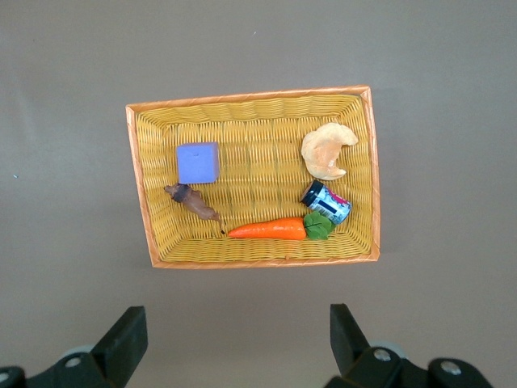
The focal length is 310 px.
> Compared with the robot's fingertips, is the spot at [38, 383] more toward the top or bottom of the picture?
bottom
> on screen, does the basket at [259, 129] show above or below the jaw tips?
above
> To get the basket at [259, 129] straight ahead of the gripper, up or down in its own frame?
up
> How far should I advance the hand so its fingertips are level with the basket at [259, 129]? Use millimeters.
404
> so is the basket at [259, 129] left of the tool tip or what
no
